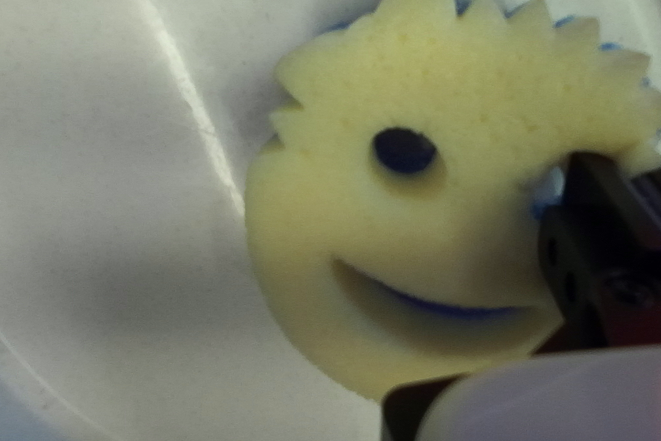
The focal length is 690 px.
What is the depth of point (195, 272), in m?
0.21
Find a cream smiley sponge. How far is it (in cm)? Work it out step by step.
Position in the image: (448, 96)
Edges: (312, 362), (541, 0)
Size in pixels = sqrt((541 - 312)**2 + (362 - 0)**2) = 428 px
True size ~ 9.8 cm
Distance = focal length * true size / size in pixels = 690 * 9.8 / 428 = 15.8 cm
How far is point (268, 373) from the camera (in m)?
0.23
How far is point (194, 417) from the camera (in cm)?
23.6
